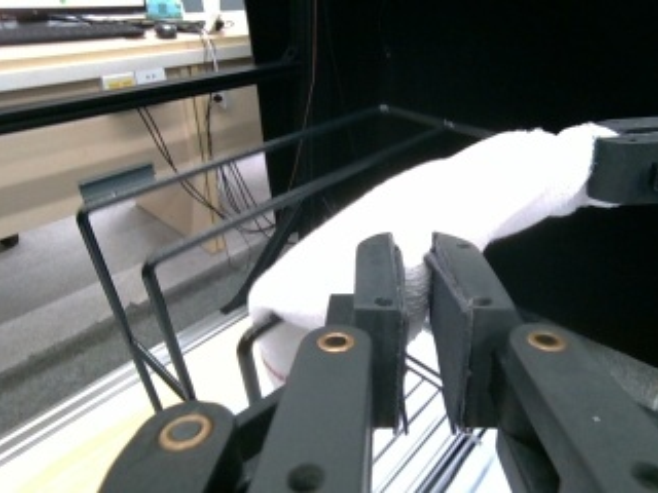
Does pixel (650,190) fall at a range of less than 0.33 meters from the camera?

yes

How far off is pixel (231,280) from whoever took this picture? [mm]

It's roughly 1583 millimeters from the lens.

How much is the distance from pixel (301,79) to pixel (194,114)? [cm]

It's about 38.5 centimeters.

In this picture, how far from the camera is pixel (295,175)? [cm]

141.2 centimeters, roughly.

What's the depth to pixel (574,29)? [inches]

That's 34.9 inches.

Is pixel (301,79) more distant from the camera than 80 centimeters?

yes

